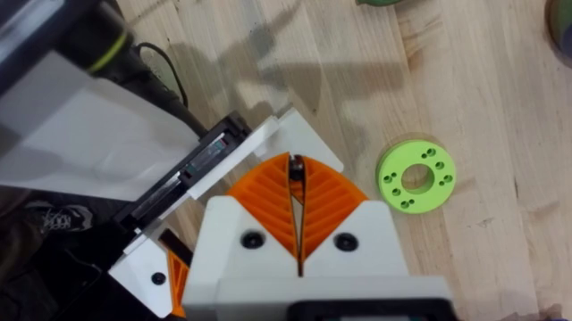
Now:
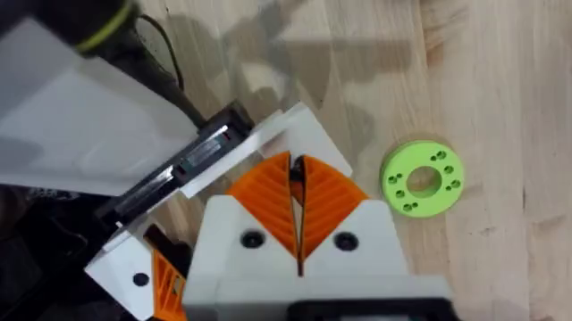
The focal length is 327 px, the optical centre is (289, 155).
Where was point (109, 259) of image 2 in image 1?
[129, 261]
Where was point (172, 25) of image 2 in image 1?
[173, 52]
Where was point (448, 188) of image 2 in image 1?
[441, 183]
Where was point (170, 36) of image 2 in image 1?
[173, 61]
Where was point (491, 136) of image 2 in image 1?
[477, 131]
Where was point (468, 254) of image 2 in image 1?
[469, 247]
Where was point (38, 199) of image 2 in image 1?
[52, 231]
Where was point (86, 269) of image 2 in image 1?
[110, 271]
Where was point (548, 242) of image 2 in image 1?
[545, 230]
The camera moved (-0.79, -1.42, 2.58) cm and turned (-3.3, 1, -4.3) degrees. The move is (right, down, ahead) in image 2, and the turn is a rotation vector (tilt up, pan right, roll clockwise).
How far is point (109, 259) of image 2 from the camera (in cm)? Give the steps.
Same point in image 1: (129, 261)
Lens distortion: small
With the camera's turn undone = (129, 261) rotated by (3.3, -1, 4.3) degrees = (118, 229)
Parallax in y = 229 - 259 = -30 px
Pixels from centre = 229 - 155 = 74 px
Depth = (focal length × move down - pixels from centre × move ahead) / parallax = (327 × (-1.42) - 74 × 2.58) / (-30) = (-464.34 - 190.92) / (-30) = -655.26 / (-30) = 21.8 cm
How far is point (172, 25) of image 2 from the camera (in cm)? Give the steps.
Same point in image 1: (173, 52)
Lens distortion: small
With the camera's turn undone = (173, 52) rotated by (3.3, -1, 4.3) degrees = (173, 21)
Parallax in y = 21 - 25 = -4 px, too small to triangulate
Depth by eye ≈ 35.6 cm
